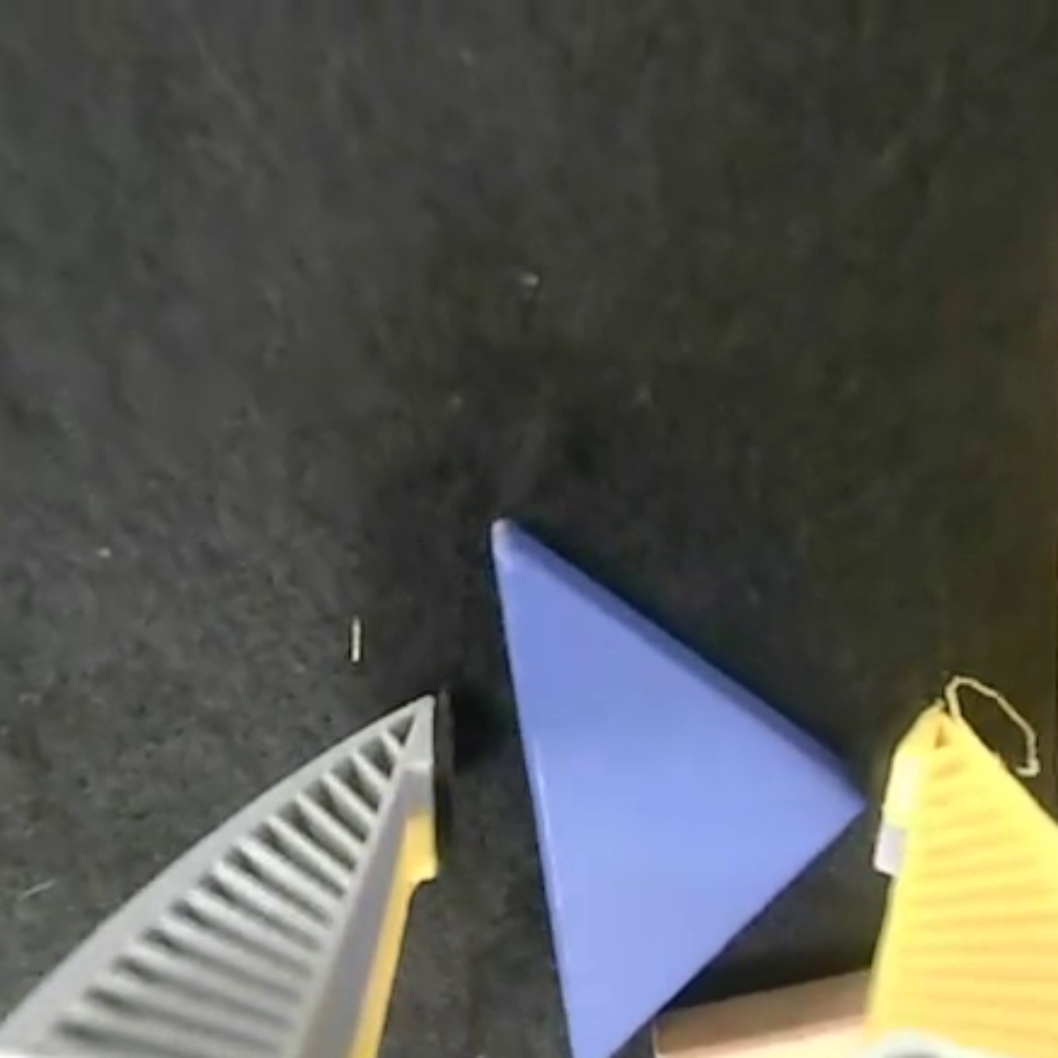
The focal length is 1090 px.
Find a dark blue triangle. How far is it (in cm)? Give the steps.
Position in the image: (642, 788)
Endpoints: (532, 800), (828, 753)
Span in pixels = √((828 - 532)² + (800 - 753)²) = 300 px
Real span ≈ 3.4 cm
Depth = focal length · real span / span in pixels = 1090 · 3.4 / 300 = 12.4 cm
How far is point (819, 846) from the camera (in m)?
0.124
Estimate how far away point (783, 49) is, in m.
0.103
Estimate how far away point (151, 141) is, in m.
0.109
